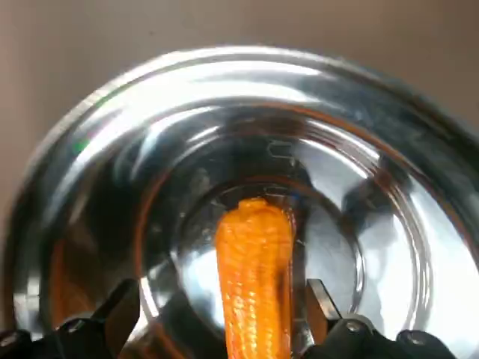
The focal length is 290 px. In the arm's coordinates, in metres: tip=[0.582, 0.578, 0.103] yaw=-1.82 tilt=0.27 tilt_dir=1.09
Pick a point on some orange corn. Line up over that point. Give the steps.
Orange corn: pixel (253, 233)
Going straight down, the gripper lands at: (236, 268)
Gap right in the image ≈ 0.010 m
Gap up in the image ≈ 0.021 m
Image right, in the arm's axes = (cos(yaw), sin(yaw)) = (cos(-1.82), sin(-1.82)) = (-0.247, -0.969)
Image up, in the arm's axes = (-sin(yaw), cos(yaw)) = (0.969, -0.247)
Move = gap right × image right + gap up × image up = 0.010 × (-0.247, -0.969) + 0.021 × (0.969, -0.247) = (0.018, -0.015) m
New position = tip + move = (0.582, 0.578) + (0.018, -0.015) = (0.600, 0.563) m
Distance to move = √(0.018² + (-0.015)²) = 0.023 m
Lined up before moving (within 0.02 m)? 0.023 ≥ 0.02, so no
